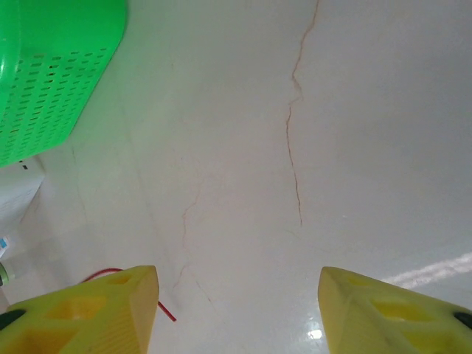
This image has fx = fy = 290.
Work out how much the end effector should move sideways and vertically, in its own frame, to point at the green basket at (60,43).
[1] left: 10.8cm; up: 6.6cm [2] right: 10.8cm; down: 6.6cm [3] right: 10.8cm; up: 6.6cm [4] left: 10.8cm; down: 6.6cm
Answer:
[1] left: 10.8cm; up: 6.6cm
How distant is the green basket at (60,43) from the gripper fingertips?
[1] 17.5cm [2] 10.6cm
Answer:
[1] 17.5cm
